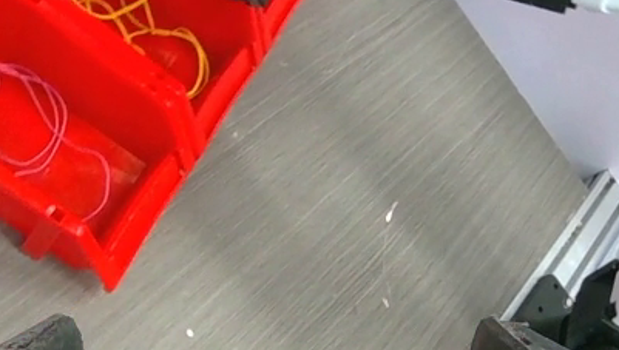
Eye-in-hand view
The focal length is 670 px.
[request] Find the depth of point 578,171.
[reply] That's 849 millimeters.
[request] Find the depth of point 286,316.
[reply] That's 524 millimeters.
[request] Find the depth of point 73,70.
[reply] That's 457 millimeters.
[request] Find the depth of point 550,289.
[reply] That's 698 millimeters.
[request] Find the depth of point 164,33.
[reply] That's 556 millimeters.
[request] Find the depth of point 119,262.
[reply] That's 429 millimeters.
